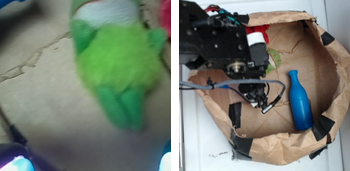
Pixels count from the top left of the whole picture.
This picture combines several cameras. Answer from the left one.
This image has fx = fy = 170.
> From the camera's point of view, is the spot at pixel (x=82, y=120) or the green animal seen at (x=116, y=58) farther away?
spot at pixel (x=82, y=120)
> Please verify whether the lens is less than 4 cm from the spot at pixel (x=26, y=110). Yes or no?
No
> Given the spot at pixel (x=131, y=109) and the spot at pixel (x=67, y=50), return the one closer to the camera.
spot at pixel (x=131, y=109)
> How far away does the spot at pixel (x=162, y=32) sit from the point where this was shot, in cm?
8.0
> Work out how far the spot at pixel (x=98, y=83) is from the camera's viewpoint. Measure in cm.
7.7
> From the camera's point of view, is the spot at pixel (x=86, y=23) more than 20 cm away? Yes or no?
No
